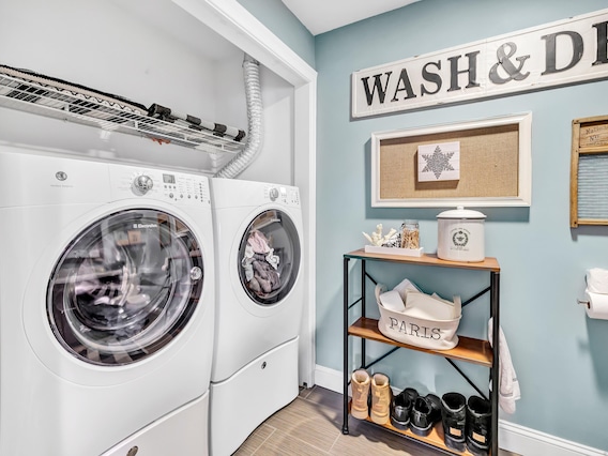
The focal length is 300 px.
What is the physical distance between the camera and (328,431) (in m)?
1.57

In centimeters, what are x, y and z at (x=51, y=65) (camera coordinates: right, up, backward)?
(-120, 77, -138)

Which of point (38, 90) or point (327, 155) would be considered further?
point (327, 155)

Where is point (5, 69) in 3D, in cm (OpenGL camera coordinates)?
(-101, 54, -98)

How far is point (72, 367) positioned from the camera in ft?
2.73

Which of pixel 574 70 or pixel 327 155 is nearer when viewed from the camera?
pixel 574 70

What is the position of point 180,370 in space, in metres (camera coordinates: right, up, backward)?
(-0.47, -0.54, -1.10)

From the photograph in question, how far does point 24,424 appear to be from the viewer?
0.76m

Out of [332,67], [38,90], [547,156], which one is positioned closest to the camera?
[38,90]

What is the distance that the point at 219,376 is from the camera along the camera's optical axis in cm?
129

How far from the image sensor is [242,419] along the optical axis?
4.64ft

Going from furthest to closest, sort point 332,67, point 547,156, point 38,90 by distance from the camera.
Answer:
point 332,67 > point 547,156 > point 38,90

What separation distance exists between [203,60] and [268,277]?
1.71m

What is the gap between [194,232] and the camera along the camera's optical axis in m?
1.15

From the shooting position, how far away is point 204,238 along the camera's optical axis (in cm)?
119

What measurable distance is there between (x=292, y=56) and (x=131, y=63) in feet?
3.11

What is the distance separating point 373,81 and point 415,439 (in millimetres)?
1882

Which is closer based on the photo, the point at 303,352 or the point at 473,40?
the point at 473,40

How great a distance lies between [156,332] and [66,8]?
5.35 ft

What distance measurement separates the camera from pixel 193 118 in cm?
155

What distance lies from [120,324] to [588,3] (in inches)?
89.3

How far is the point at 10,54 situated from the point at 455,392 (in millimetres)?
2641

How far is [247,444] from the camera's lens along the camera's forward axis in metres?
1.47
